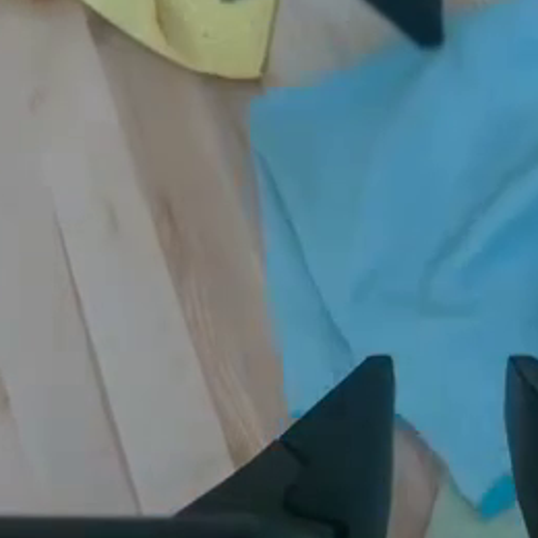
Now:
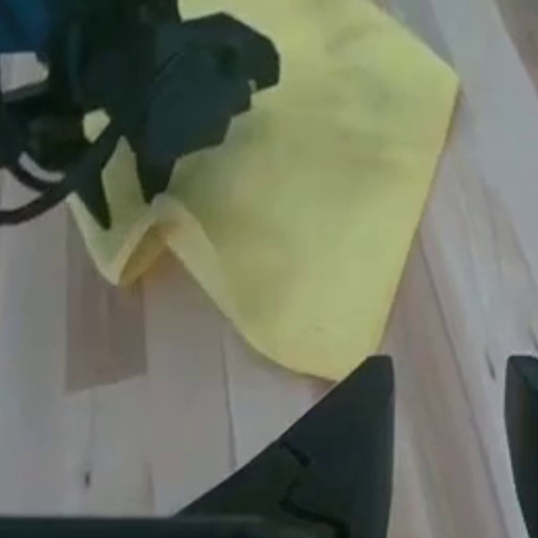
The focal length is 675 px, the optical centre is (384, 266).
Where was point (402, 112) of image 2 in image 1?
out of view
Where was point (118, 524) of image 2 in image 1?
on the gripper
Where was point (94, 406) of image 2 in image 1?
out of view
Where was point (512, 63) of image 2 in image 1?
out of view
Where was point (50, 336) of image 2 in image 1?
out of view
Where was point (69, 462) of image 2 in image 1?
out of view
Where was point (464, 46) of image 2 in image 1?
out of view
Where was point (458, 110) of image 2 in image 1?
out of view
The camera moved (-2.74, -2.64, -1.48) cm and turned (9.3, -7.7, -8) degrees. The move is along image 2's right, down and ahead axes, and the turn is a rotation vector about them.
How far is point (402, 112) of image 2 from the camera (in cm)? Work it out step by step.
Match in image 1: out of view, so can't triangulate
Depth ≈ 43.1 cm
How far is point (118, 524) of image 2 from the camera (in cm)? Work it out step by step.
Match in image 1: it moves with the camera, so can't triangulate
Depth ≈ 3.6 cm
